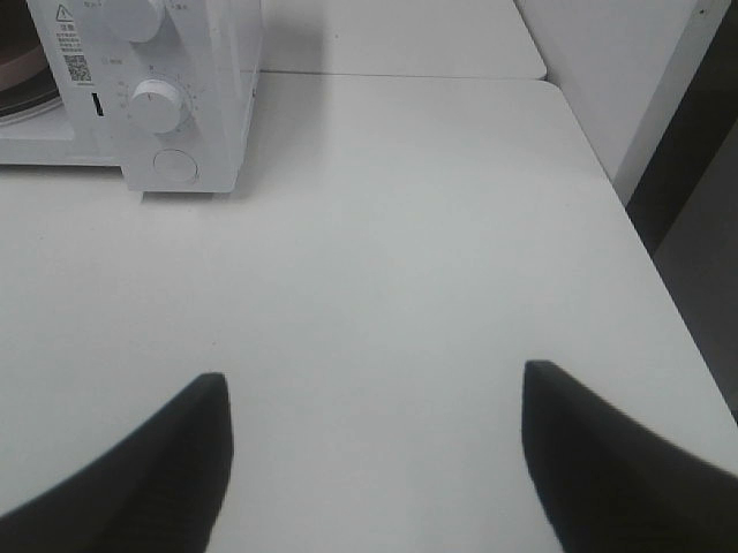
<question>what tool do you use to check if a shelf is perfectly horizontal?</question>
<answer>a spirit level</answer>
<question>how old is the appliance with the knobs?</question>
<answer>i can't tell its age from a photo.</answer>
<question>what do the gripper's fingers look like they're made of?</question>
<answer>they look like they're made of a dark, matte plastic or rubber.</answer>
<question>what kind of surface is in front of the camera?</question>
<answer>it's a smooth, plain white surface, like a tabletop, with nothing on the middle of it.</answer>
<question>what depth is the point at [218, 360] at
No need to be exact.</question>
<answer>Approx. 412 mm.</answer>
